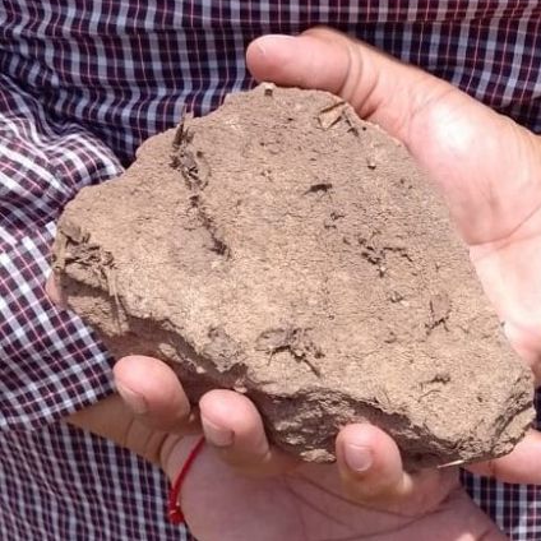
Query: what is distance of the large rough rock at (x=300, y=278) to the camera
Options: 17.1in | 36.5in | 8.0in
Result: 17.1in
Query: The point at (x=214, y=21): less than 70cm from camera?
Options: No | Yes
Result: Yes
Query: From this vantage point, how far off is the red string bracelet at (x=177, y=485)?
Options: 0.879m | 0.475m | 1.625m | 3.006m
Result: 0.475m
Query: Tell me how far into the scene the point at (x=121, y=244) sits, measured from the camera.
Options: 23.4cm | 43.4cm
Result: 43.4cm
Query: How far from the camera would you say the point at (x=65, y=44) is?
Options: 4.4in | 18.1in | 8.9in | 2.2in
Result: 18.1in
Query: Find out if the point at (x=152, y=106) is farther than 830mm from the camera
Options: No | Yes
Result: No
